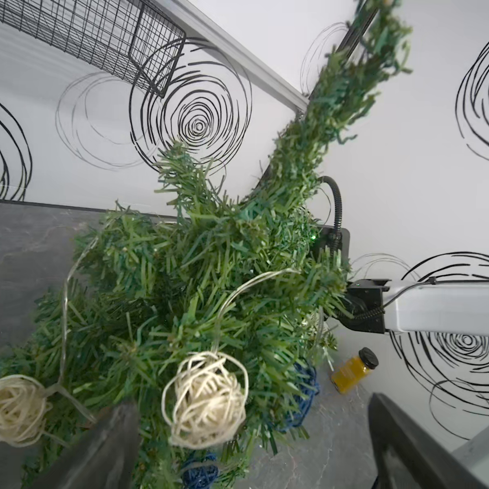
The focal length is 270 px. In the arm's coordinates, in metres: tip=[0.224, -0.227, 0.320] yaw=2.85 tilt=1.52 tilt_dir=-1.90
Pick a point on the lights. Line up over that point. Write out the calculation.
Lights: at (206, 402)
Where the gripper would land: (227, 427)
Error right in the picture ≈ -0.009 m
Error up in the picture ≈ 0.007 m
Picture right, in the arm's axes = (cos(yaw), sin(yaw)) = (cos(2.85), sin(2.85)) = (-0.958, 0.287)
Picture up, in the arm's axes = (-sin(yaw), cos(yaw)) = (-0.287, -0.958)
Move = error right * picture right + error up * picture up = -0.009 * (-0.958, 0.287) + 0.007 * (-0.287, -0.958) = (0.007, -0.009) m
Target = tip + move = (0.224, -0.227) + (0.007, -0.009) = (0.231, -0.236) m
Length of the move = sqrt(0.007^2 + (-0.009)^2) = 0.011 m
Already lined up (within 0.02 m)? 0.011 < 0.02, so yes
